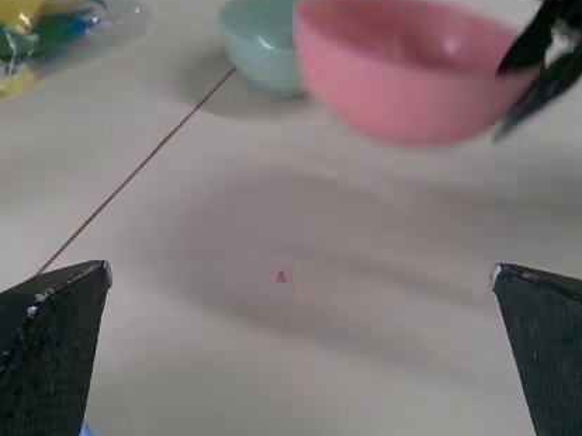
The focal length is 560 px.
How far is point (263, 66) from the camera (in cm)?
40.7
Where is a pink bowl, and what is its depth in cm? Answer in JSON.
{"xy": [426, 41], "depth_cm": 35.1}
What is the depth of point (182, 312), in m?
0.287
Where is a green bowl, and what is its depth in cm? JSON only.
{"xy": [255, 55], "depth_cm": 40.3}
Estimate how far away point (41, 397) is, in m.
0.071
